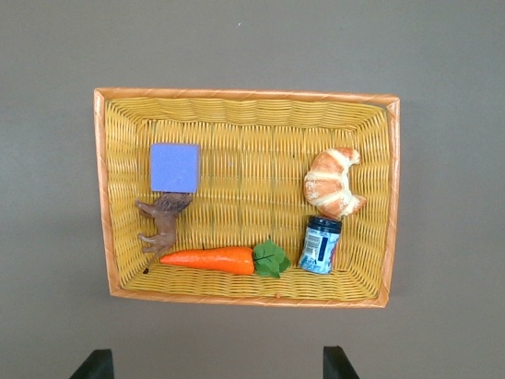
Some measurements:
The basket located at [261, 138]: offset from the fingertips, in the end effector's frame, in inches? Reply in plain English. In the end effector's own frame, reaching the basket located at [261, 138] takes a move of 1.6 inches to the right, 5.5 inches up and 14.6 inches forward.
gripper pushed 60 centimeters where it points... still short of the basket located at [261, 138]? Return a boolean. false
